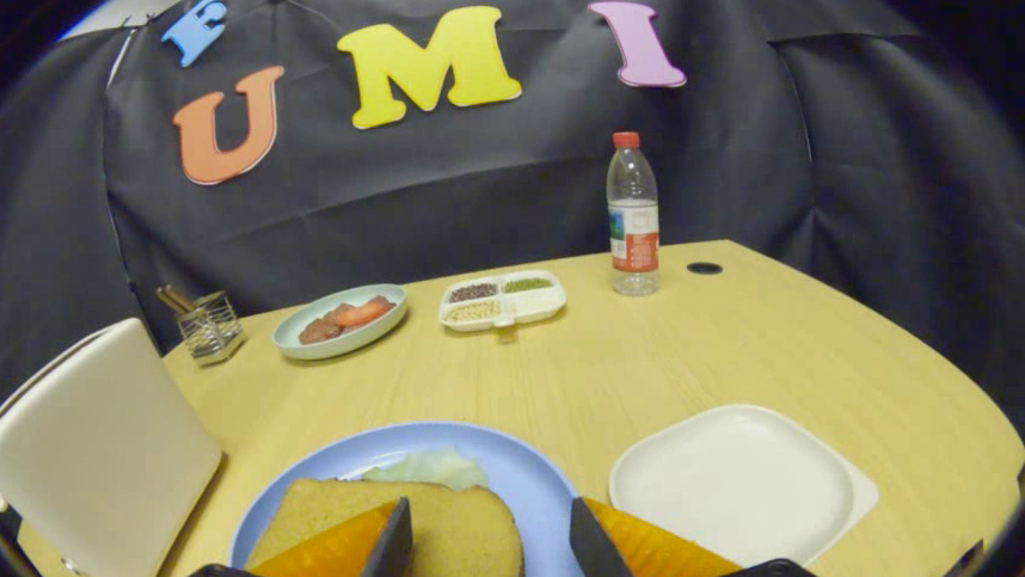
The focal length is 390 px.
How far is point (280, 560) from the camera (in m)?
0.081
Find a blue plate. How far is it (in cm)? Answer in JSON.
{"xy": [529, 483], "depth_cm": 19.9}
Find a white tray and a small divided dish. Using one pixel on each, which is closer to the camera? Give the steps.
White tray: pixel (731, 477), depth ≈ 18.7 cm
Small divided dish: pixel (514, 298), depth ≈ 50.0 cm
Depths: 18.7 < 50.0
Closer: white tray
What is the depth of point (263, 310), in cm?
78.0
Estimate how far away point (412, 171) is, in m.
0.696
